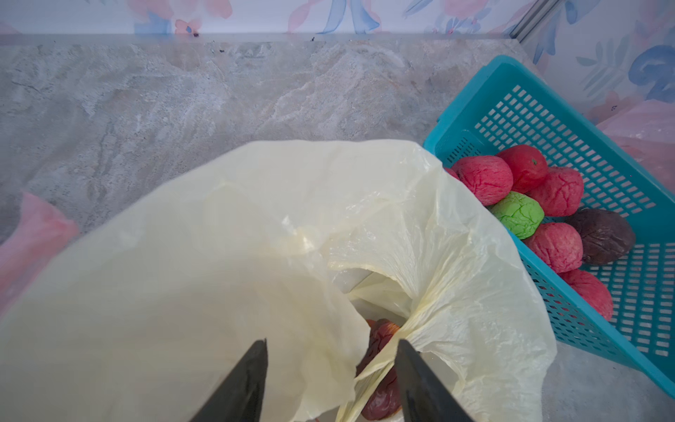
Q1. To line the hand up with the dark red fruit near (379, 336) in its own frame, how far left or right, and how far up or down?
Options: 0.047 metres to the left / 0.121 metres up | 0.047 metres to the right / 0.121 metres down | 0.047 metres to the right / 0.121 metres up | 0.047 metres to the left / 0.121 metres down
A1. 0.047 metres to the right / 0.121 metres down

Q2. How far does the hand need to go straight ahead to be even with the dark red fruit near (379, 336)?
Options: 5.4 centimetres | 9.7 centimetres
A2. 9.7 centimetres

